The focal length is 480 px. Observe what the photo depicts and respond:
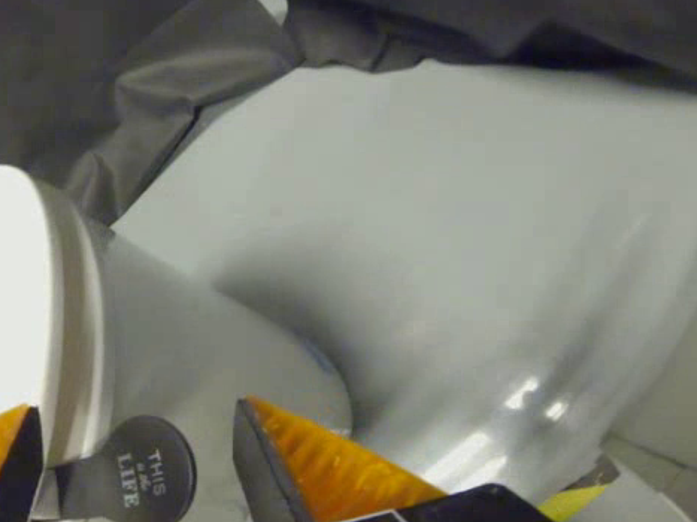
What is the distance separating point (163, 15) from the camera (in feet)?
2.34

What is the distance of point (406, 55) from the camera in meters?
0.66

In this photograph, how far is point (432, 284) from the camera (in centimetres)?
56.9

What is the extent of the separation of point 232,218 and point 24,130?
474 millimetres

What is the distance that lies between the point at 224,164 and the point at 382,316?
18.72 inches

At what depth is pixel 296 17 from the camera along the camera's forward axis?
0.72 metres

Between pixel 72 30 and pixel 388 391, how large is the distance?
83.6 centimetres

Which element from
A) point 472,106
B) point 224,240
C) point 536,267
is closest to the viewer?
point 536,267

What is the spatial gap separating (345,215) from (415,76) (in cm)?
27.1

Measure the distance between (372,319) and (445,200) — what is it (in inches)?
7.39

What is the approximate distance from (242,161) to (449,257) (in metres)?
0.46

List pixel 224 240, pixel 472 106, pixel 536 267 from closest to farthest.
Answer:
1. pixel 536 267
2. pixel 472 106
3. pixel 224 240

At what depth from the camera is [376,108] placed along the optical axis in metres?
0.71

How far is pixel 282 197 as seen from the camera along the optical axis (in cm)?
74.6

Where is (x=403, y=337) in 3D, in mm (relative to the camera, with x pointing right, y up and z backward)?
(70, -101, -561)

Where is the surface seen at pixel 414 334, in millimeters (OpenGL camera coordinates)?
(82, -96, -556)

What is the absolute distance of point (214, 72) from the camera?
2.691ft

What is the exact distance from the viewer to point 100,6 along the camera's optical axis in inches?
25.22

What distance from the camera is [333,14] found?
658 millimetres

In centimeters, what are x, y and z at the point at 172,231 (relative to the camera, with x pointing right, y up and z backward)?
(-32.9, 6.2, -85.7)

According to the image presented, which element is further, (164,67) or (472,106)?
(164,67)

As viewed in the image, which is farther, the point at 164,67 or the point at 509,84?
the point at 164,67
